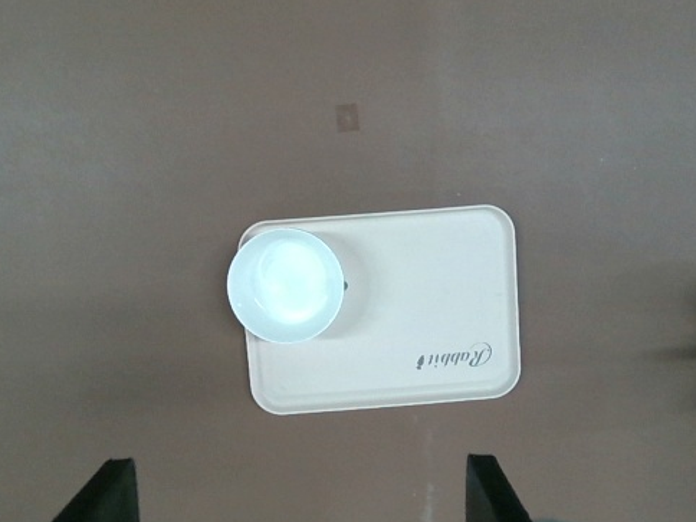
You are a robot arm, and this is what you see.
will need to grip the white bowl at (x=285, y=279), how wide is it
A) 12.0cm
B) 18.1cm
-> A
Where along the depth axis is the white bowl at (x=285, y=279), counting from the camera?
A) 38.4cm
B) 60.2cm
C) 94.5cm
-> B
